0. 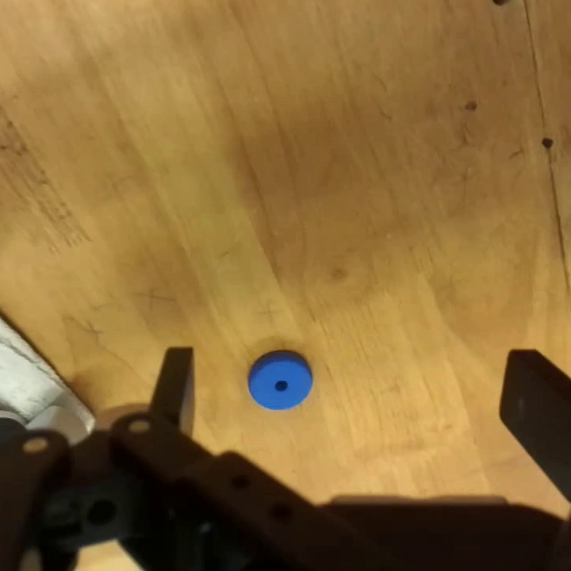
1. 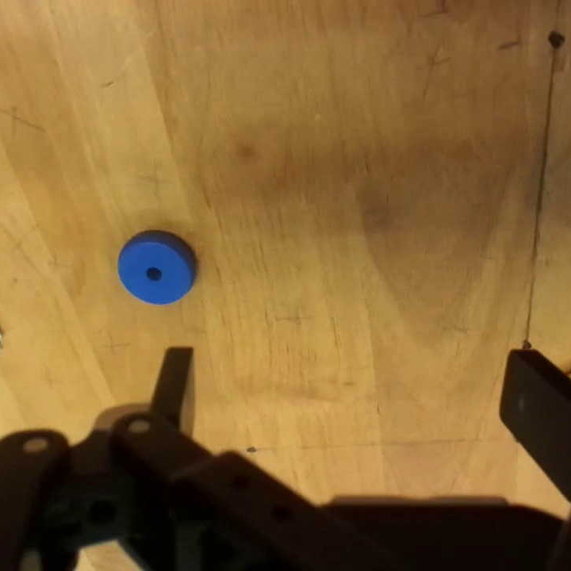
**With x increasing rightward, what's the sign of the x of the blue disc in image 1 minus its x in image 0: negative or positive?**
negative

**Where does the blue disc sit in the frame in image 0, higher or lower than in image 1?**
lower

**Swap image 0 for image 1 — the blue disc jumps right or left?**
left

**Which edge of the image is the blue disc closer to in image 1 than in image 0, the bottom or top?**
top

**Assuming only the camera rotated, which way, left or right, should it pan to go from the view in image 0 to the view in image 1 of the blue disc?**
right

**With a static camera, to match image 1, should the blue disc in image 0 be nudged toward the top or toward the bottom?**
toward the top

